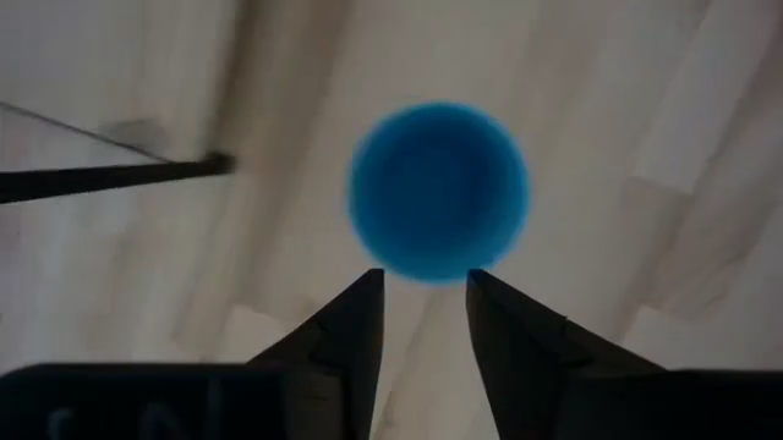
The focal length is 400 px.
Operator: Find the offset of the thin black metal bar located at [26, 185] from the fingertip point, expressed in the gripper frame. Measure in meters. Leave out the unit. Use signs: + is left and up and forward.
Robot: [0.136, 0.022, 0.034]
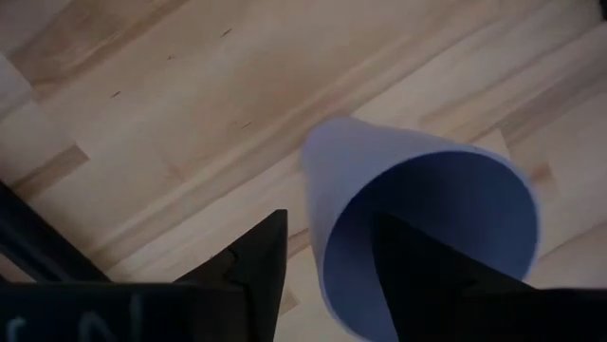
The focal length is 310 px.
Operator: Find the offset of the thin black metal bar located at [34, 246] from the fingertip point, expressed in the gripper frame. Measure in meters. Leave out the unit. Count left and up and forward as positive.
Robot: [0.187, -0.057, 0.073]
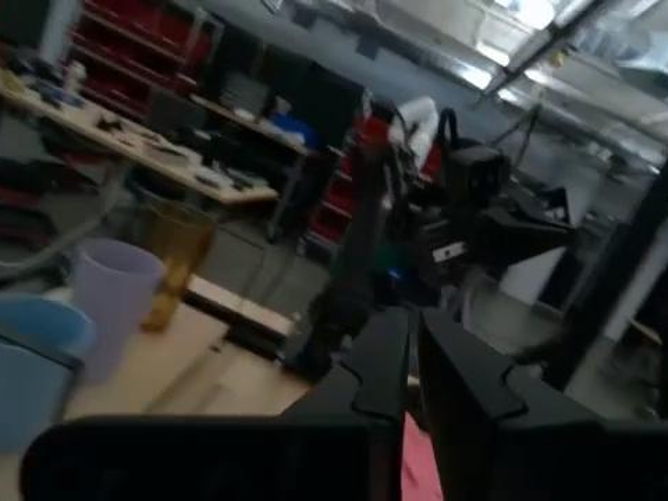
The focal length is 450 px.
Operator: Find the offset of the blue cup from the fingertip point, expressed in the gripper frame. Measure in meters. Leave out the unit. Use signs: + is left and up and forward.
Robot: [0.269, -0.140, 0.169]
